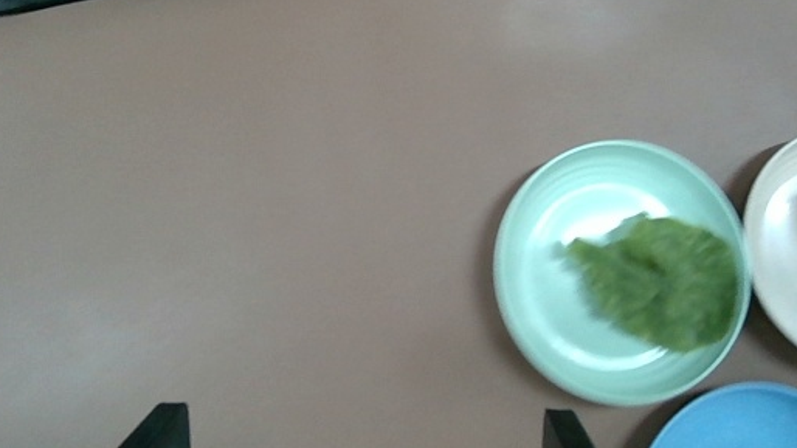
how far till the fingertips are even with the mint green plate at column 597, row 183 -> Something like 32.1 cm.
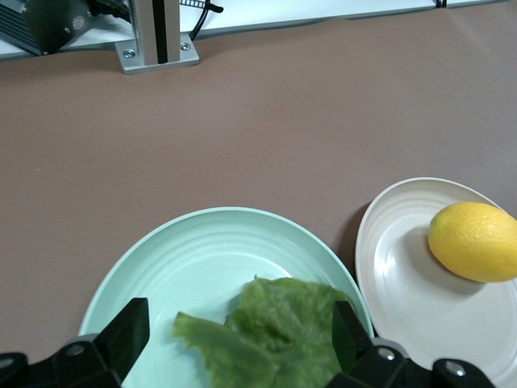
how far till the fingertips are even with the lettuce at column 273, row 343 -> Something like 5.2 cm.
